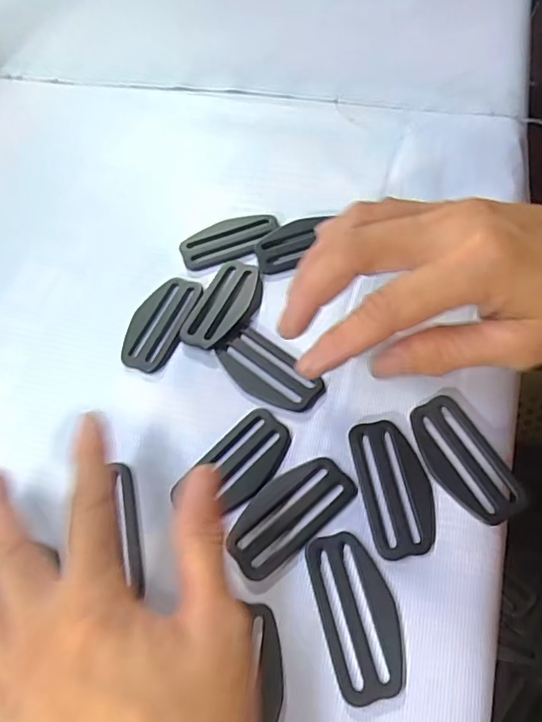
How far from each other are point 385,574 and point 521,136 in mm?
286

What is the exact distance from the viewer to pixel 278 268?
0.286 metres

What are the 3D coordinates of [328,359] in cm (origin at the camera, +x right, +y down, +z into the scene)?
(2.3, -0.1, 20.0)

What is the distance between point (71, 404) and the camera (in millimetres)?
254

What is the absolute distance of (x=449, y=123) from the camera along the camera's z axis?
33.9cm

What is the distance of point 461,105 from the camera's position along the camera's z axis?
0.347 metres

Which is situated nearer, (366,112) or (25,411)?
(25,411)

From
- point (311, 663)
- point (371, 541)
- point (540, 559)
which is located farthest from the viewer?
point (540, 559)

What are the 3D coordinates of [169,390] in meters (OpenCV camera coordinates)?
(-0.051, 0.015, 0.256)

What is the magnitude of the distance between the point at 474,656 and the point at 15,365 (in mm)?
249

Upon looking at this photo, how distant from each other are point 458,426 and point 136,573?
155 millimetres

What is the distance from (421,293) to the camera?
184mm

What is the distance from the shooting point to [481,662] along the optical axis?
190mm

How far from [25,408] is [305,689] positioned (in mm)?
180

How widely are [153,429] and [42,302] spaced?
106 mm

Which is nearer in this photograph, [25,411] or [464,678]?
[464,678]

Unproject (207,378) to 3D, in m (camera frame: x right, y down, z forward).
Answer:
(-0.032, 0.009, 0.257)

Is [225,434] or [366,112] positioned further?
[366,112]

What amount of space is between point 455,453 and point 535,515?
0.646 feet

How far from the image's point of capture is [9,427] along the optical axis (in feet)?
0.823

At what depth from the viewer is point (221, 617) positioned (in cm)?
16.1

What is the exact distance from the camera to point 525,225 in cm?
18.1

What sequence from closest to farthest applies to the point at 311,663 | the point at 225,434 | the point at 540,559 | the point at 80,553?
the point at 80,553 → the point at 311,663 → the point at 225,434 → the point at 540,559
